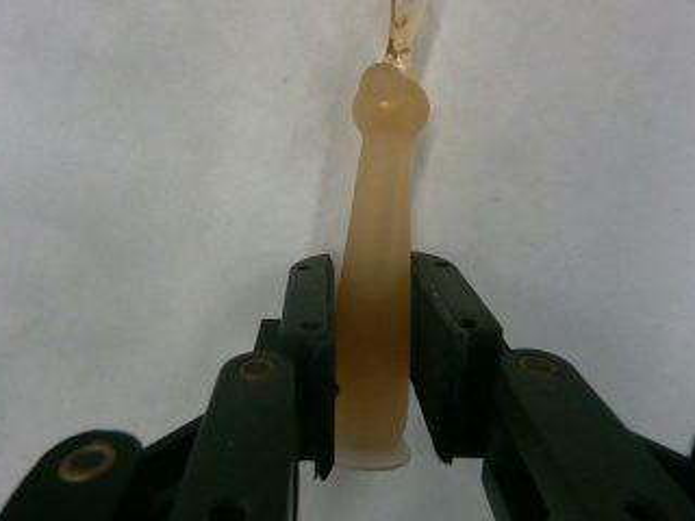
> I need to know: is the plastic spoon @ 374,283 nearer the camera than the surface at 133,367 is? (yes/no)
Yes
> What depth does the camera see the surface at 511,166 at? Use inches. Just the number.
4.4
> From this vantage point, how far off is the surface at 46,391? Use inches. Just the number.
4.3
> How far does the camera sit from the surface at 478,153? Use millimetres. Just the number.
111
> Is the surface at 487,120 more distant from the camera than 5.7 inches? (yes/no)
No
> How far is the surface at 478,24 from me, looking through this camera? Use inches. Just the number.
4.3
